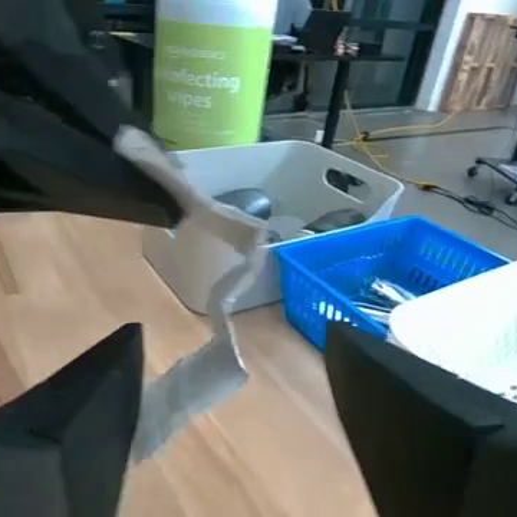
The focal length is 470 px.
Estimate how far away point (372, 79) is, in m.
4.347
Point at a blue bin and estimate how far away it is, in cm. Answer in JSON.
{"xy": [404, 250], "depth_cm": 38.7}
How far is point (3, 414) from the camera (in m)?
0.064
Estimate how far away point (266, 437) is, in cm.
25.3
